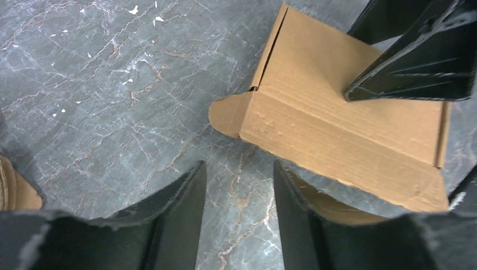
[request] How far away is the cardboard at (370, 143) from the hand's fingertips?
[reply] ~12.1 cm.
